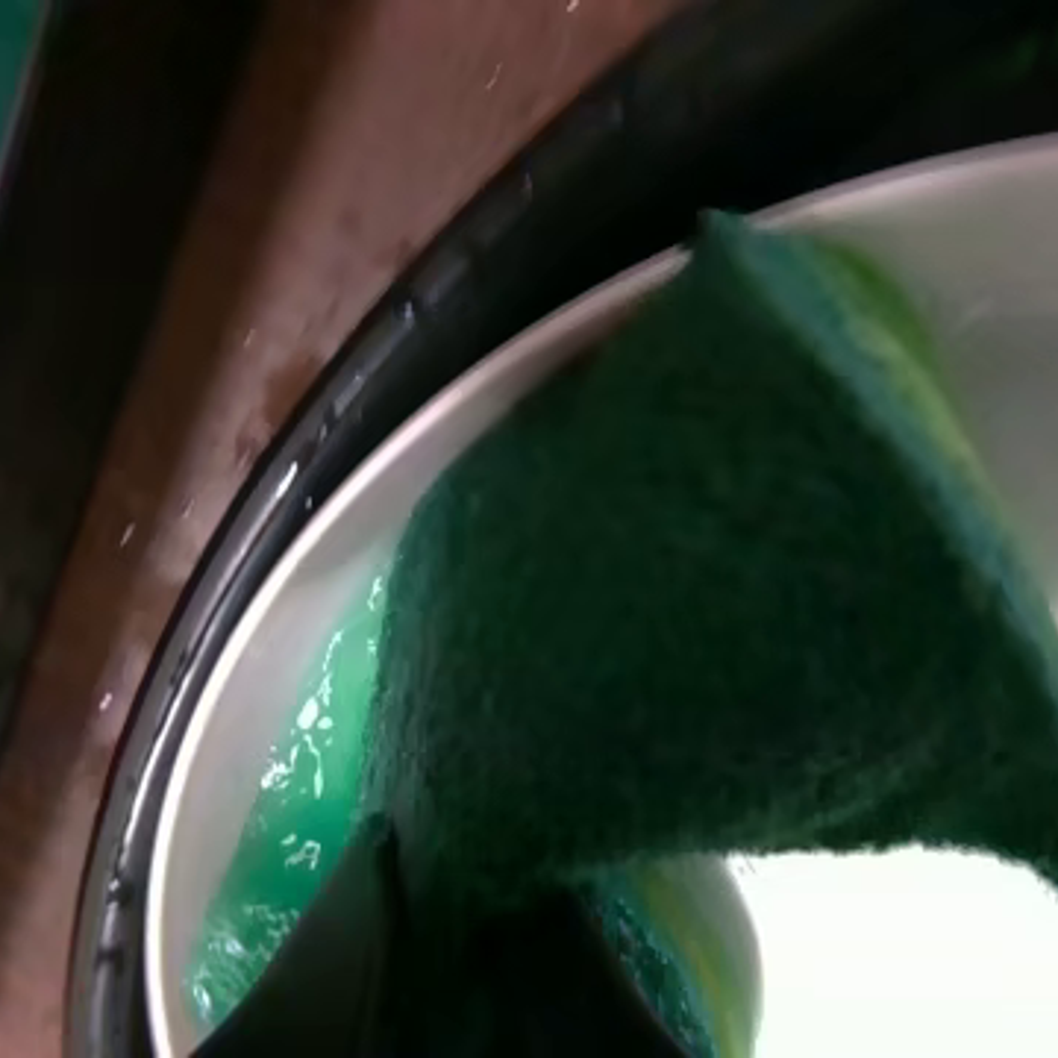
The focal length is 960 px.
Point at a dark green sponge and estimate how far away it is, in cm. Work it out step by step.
Pixel: (695, 527)
Edges: (397, 560), (1017, 557)
Size in pixels = √((1017 − 397)² + (560 − 557)²) = 620 px
Physical size ≈ 6.2 cm
Depth = focal length × physical size ÷ size in pixels = 960 × 6.2 ÷ 620 = 9.6 cm
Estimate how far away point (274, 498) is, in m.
0.102
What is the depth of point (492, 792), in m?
0.083
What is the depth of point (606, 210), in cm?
9.2
